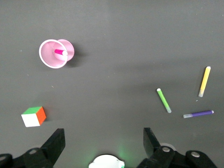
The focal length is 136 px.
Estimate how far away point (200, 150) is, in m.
0.705
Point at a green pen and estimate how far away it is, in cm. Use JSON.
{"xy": [163, 100], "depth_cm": 58.3}
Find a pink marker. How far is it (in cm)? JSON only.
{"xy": [61, 53], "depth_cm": 44.6}
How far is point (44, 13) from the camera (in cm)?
46.9
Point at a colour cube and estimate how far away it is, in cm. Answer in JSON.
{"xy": [33, 116], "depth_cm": 55.7}
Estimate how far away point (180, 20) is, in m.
0.479
